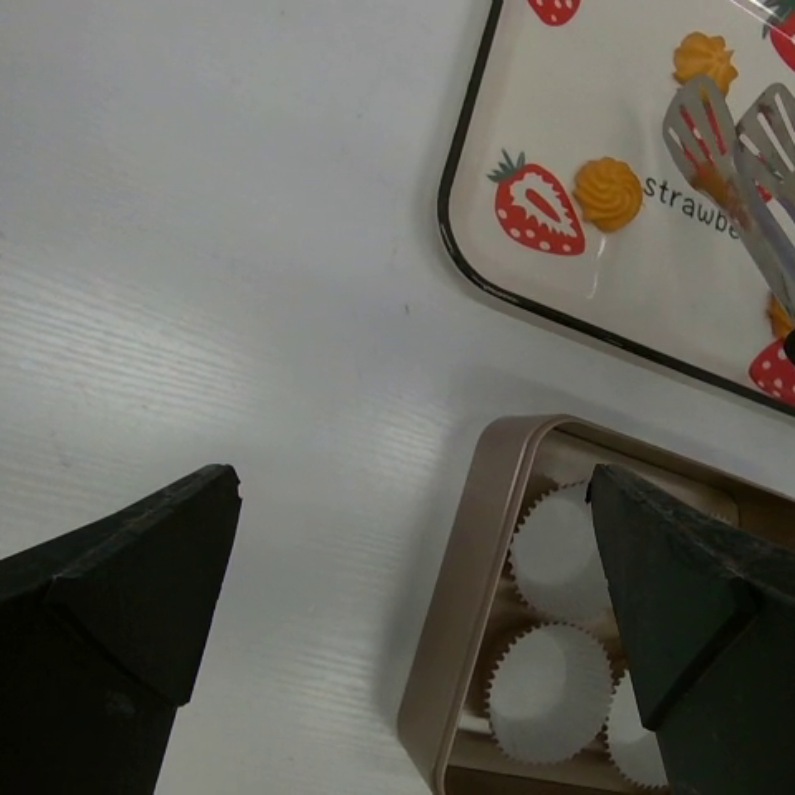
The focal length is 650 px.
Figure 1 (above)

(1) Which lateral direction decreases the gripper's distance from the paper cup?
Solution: right
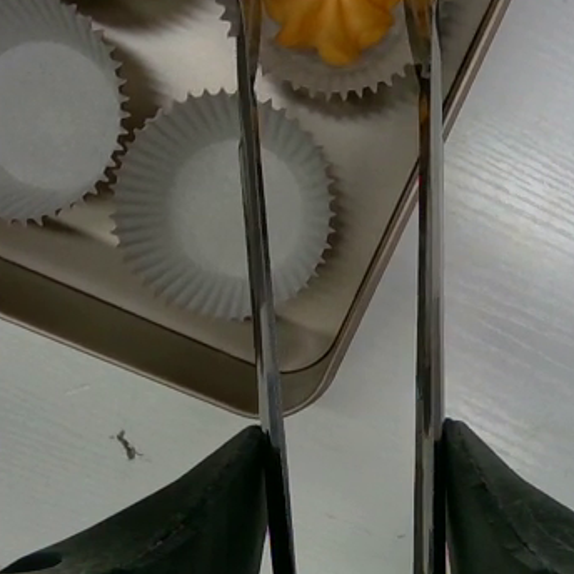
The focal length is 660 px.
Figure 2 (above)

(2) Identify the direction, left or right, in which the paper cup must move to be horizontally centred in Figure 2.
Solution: right
